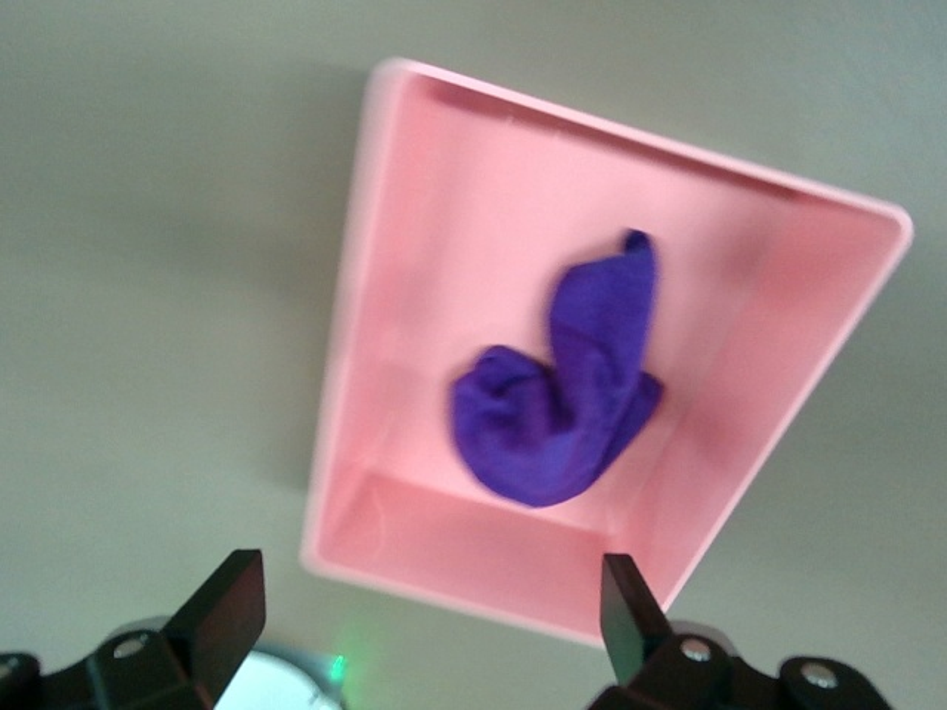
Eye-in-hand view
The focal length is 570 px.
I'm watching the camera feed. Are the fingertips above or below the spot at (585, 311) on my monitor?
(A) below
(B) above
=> A
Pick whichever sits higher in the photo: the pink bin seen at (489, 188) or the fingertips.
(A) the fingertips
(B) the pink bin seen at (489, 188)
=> B
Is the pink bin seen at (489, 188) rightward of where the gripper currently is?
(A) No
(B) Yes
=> B
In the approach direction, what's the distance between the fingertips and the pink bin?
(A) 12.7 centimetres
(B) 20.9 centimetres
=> B
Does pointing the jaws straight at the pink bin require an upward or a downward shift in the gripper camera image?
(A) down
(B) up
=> B
